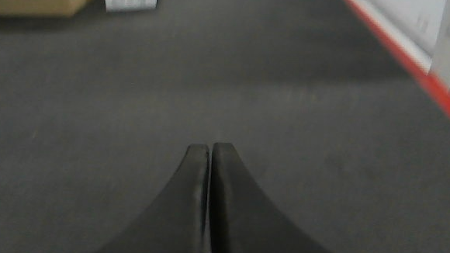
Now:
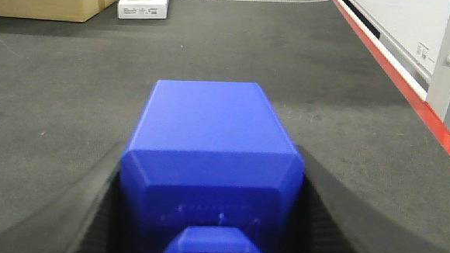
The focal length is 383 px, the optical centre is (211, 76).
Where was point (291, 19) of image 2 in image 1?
out of view
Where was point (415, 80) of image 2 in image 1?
[417, 52]
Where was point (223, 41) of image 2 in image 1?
[216, 26]
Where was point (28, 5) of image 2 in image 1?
[12, 3]
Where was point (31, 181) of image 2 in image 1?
[25, 184]
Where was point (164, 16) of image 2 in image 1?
[154, 5]
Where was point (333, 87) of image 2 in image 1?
[332, 65]
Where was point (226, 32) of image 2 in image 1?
[219, 16]
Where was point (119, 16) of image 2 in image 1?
[107, 8]
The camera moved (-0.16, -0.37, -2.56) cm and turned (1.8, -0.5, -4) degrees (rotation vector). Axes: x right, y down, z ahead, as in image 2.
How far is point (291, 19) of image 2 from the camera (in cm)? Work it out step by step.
Match in image 1: out of view, so can't triangulate
Depth: about 115.6 cm
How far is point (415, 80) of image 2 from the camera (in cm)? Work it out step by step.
Match in image 1: (417, 52)
Lens distortion: small
Without the rotation = (417, 52) rotated by (-1.8, 0.5, 4) degrees = (422, 79)
Shift in x = 422 - 415 = 7 px, too small to triangulate
Depth: about 78.6 cm
